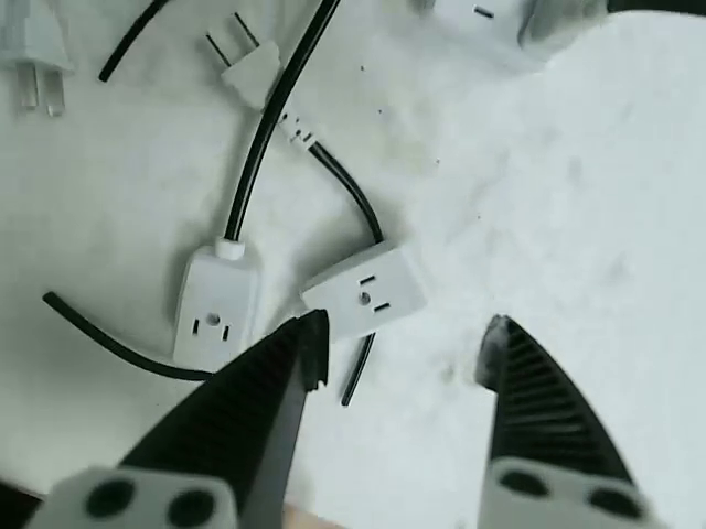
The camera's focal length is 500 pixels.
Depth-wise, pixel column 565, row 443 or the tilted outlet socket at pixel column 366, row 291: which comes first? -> Pixel column 565, row 443 sits closer.
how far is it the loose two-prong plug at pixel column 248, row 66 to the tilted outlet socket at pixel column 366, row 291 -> roughly 0.089 meters
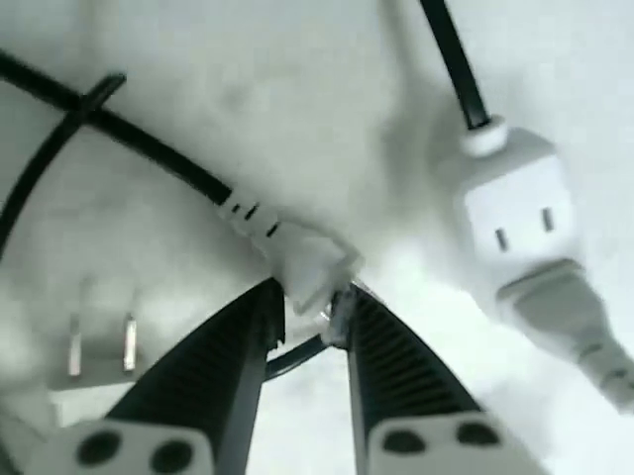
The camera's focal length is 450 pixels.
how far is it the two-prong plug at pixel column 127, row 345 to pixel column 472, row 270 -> roughly 0.103 meters
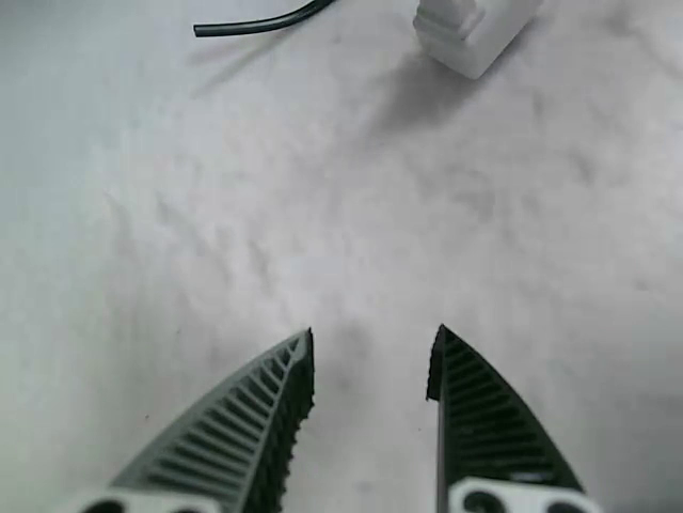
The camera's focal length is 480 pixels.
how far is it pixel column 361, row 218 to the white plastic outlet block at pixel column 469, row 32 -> roughly 0.073 meters
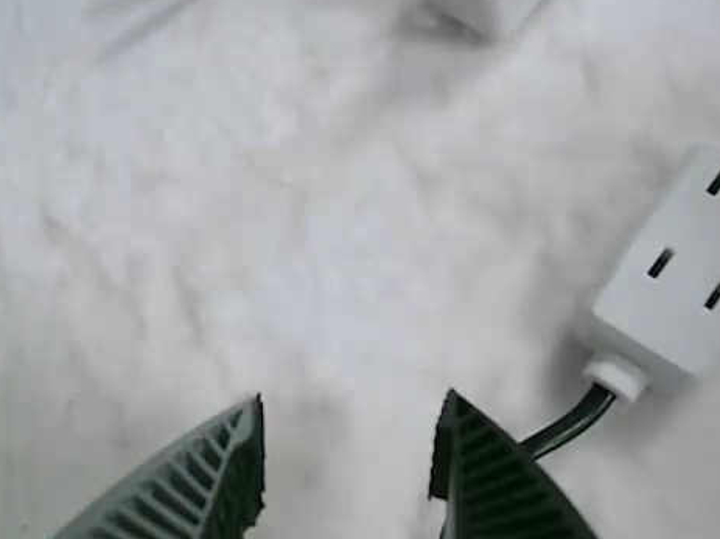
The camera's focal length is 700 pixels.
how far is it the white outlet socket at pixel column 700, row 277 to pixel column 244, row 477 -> roughly 0.096 meters
